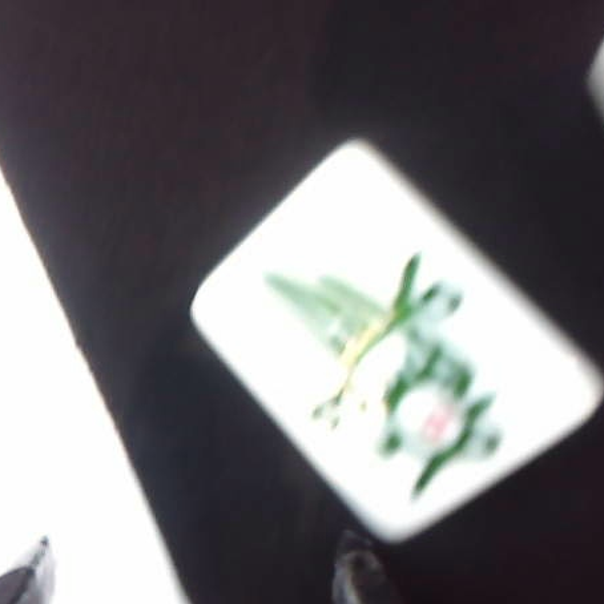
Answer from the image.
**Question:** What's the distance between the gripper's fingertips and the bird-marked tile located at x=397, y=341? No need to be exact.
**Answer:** Distance is 5 centimeters.

